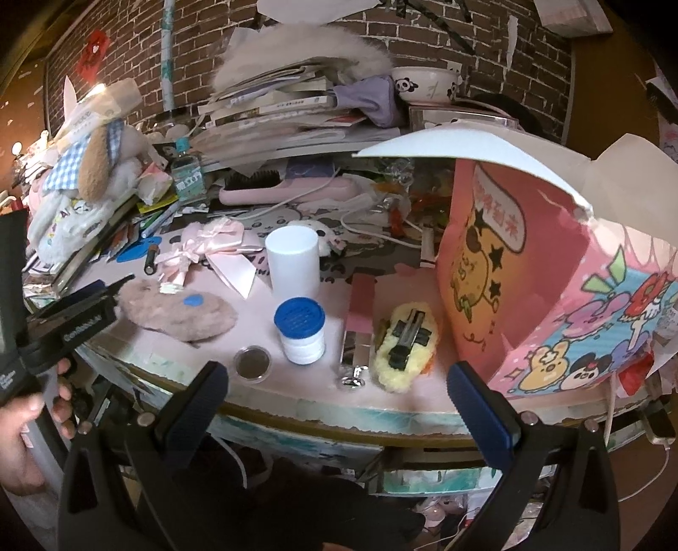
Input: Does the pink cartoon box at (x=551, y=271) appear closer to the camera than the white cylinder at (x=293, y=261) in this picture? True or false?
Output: true
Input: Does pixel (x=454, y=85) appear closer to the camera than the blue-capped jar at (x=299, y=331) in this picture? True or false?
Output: false
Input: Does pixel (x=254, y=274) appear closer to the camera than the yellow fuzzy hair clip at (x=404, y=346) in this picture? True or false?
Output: false
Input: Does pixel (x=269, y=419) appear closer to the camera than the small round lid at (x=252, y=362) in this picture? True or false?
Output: true
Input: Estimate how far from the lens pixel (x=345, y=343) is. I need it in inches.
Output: approximately 6 in
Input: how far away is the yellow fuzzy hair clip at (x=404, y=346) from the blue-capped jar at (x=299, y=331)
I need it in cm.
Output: approximately 6 cm
